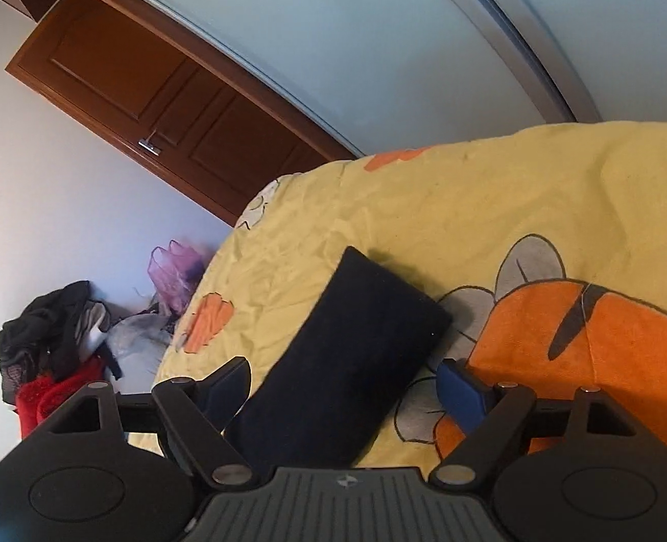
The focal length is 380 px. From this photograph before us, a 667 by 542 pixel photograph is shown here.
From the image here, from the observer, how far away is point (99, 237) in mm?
1869

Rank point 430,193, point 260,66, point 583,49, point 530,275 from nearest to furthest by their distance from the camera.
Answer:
point 530,275 → point 430,193 → point 583,49 → point 260,66

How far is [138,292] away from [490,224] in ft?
7.278

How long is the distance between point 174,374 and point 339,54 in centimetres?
69.2

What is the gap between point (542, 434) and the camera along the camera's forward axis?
0.078 metres

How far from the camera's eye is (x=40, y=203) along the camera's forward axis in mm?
1672

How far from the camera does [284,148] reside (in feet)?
7.184

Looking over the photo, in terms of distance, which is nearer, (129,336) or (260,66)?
(260,66)

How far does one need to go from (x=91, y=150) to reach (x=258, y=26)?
1559 millimetres

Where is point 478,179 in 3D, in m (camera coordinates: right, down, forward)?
(0.072, -0.046, 0.177)

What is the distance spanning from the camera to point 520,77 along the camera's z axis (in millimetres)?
446

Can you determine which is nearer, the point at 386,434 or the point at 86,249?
the point at 386,434

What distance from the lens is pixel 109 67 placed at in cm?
166.5

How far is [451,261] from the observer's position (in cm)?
16.6

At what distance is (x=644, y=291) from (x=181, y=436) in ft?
0.434

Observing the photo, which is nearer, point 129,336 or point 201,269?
point 129,336

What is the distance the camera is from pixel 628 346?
8.7cm

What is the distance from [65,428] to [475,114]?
2.443 ft

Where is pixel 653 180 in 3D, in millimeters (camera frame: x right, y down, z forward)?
(116, -33, 98)

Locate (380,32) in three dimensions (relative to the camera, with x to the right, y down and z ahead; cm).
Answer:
(8.0, -42.4, 57.9)

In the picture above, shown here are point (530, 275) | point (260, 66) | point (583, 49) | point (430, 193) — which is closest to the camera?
point (530, 275)

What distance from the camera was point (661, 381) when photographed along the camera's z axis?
73 millimetres

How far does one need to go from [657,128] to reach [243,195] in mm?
2166
